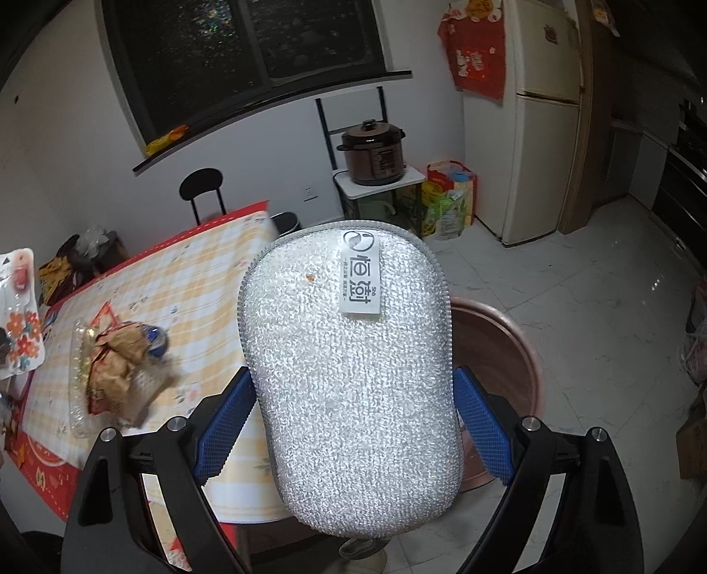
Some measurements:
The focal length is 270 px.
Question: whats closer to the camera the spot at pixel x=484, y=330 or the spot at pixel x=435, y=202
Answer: The spot at pixel x=484, y=330

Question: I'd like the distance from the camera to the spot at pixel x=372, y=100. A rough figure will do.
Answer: 1182 millimeters

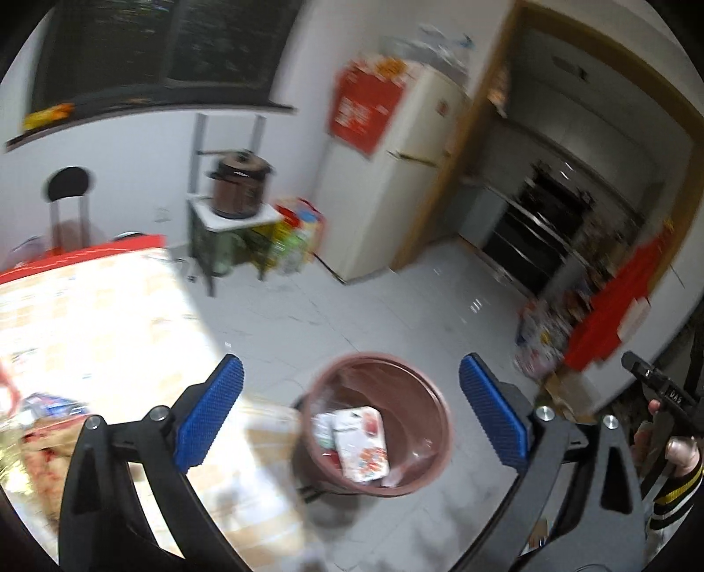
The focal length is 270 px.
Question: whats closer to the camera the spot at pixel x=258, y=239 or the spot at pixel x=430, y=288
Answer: The spot at pixel x=258, y=239

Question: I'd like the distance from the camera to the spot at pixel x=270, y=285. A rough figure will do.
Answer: 1516 millimeters

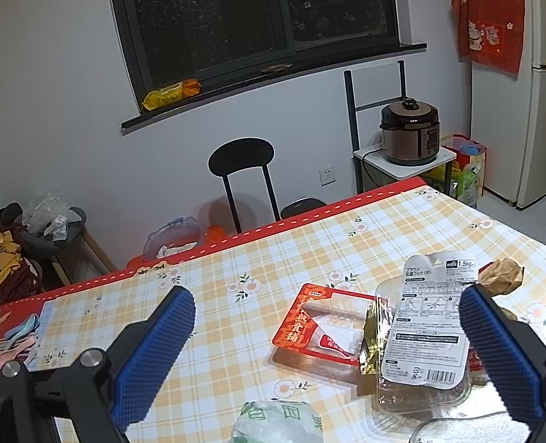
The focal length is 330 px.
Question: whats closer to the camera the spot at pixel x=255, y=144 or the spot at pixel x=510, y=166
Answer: The spot at pixel x=255, y=144

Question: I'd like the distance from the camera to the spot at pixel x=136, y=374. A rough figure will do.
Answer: 79 millimeters

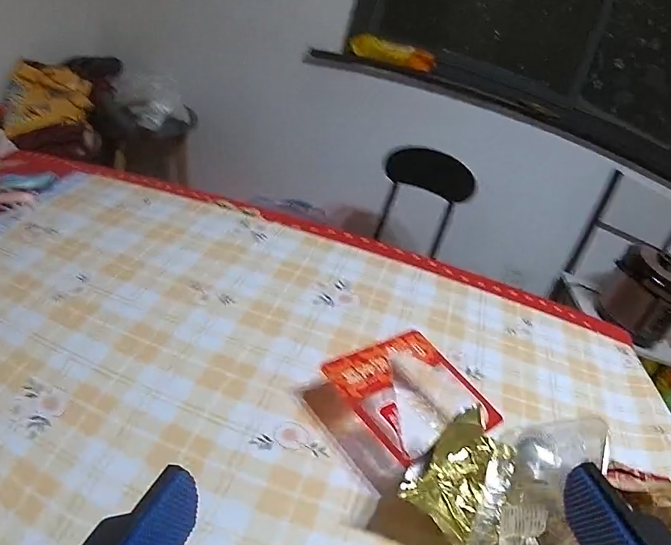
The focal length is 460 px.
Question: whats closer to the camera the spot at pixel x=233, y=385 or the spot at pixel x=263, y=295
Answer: The spot at pixel x=233, y=385

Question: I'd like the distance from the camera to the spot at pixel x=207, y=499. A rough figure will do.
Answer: 329 millimeters

